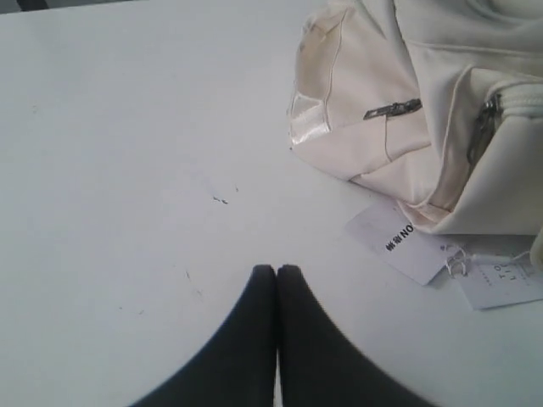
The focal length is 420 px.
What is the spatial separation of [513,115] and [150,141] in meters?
0.30

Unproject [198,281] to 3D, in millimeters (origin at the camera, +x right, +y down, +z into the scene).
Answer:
(-46, 62, 269)

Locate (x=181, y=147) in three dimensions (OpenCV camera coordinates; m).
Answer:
(-0.080, -0.035, 0.377)

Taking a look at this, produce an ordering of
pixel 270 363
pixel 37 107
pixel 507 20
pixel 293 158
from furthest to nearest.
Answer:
pixel 37 107 → pixel 293 158 → pixel 507 20 → pixel 270 363

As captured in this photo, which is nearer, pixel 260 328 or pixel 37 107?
pixel 260 328

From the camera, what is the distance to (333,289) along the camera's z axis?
0.26m

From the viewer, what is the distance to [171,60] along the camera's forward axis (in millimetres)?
505

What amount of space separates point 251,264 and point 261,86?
0.23 m

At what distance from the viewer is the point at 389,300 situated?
0.25 meters

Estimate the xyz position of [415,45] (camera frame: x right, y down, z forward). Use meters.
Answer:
(0.069, -0.067, 0.201)

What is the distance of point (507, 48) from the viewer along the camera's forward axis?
0.18 m

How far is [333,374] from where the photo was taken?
0.222ft

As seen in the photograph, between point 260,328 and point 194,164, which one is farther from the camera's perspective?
point 194,164

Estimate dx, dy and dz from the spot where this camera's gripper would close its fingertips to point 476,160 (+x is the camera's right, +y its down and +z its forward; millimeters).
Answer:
(99, -44, 86)

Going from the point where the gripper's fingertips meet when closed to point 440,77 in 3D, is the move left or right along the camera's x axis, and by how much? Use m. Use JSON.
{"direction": "right", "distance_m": 0.078}

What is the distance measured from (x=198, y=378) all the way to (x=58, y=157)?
14.31 inches

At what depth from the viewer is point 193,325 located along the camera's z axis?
0.810ft

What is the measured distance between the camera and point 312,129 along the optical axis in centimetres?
34.4

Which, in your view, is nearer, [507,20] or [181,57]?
[507,20]

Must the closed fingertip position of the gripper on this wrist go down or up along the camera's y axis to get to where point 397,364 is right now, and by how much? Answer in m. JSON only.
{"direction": "down", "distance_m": 0.063}

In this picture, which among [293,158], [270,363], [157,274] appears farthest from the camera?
[293,158]

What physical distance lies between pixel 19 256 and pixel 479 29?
0.31 meters

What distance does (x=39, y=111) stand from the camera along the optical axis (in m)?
0.44

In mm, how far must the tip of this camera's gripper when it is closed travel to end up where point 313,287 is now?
146

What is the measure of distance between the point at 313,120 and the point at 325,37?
129mm

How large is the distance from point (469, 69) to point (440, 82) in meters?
0.01

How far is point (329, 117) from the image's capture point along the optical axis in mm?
335
